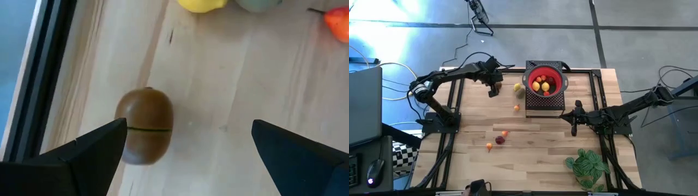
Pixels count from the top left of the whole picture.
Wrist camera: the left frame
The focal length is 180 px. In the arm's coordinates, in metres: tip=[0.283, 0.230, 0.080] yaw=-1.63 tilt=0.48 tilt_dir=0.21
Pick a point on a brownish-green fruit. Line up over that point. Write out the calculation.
Brownish-green fruit: at (145, 126)
Spot straight below the gripper: (195, 126)
Error right in the picture ≈ -0.036 m
Error up in the picture ≈ 0.001 m
Picture right, in the arm's axes = (cos(yaw), sin(yaw)) = (cos(-1.63), sin(-1.63)) = (-0.059, -0.998)
Picture up, in the arm's axes = (-sin(yaw), cos(yaw)) = (0.998, -0.059)
Move = error right * picture right + error up * picture up = -0.036 * (-0.059, -0.998) + 0.001 * (0.998, -0.059) = (0.003, 0.036) m
New position = tip + move = (0.283, 0.230) + (0.003, 0.036) = (0.286, 0.266) m
Length of the move = sqrt(0.003^2 + 0.036^2) = 0.036 m
Lined up before moving (within 0.02 m)? 0.036 >= 0.02, so no
